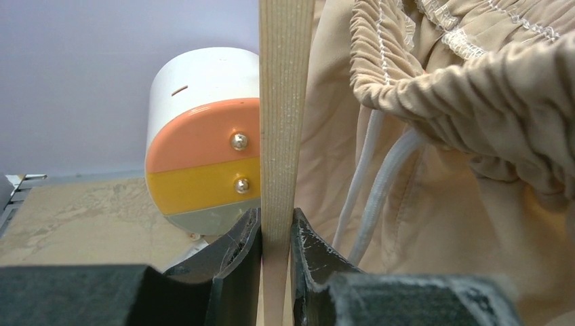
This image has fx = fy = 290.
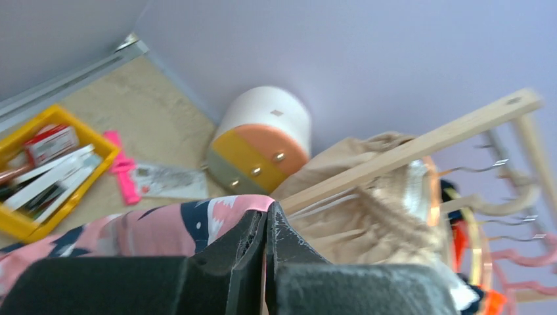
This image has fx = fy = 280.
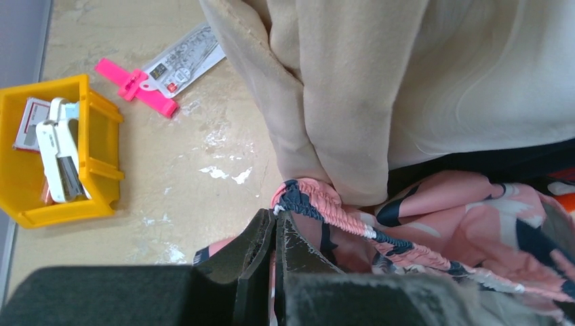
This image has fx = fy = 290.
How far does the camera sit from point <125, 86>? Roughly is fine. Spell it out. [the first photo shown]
Four hundred seventy millimetres.
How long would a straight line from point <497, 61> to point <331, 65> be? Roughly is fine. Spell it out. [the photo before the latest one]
Three hundred thirty-seven millimetres.
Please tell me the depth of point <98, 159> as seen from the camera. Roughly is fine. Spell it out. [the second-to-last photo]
Four hundred sixty-seven millimetres.
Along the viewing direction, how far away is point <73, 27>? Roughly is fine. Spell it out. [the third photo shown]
Four hundred eighty-nine millimetres.
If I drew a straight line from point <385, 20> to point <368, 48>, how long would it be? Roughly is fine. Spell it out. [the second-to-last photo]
Sixty-three millimetres.
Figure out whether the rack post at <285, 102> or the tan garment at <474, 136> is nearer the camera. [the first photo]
The rack post.
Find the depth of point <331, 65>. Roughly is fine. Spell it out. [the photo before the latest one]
Six hundred sixty-one millimetres.
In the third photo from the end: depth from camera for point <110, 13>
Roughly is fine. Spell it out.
Three hundred ninety-five millimetres.
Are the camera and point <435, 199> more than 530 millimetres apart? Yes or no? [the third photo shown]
No.
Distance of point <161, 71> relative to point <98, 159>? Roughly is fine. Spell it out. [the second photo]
Three hundred eighty-one millimetres.
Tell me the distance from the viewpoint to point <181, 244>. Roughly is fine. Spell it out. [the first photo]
Four hundred sixty-eight millimetres.
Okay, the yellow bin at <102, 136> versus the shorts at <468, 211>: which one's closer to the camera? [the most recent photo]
The shorts.
